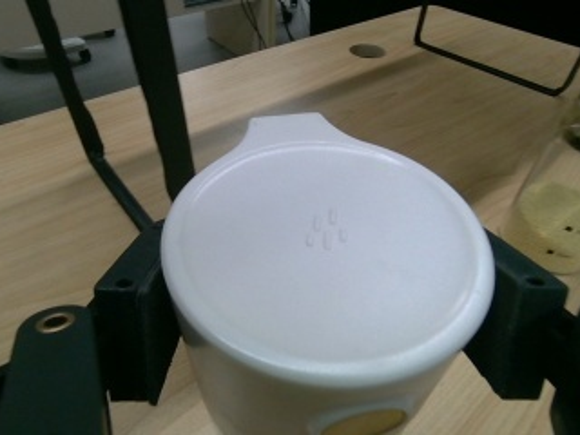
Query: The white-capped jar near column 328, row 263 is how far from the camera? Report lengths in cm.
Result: 7.8 cm.
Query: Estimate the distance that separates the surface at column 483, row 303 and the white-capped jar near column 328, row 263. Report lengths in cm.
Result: 2.9 cm.
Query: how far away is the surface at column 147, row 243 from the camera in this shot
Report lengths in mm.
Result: 91 mm.
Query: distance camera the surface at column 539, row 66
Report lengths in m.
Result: 0.652 m.
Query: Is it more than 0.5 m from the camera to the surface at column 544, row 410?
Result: Nope.
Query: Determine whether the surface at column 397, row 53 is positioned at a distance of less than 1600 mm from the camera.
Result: Yep.
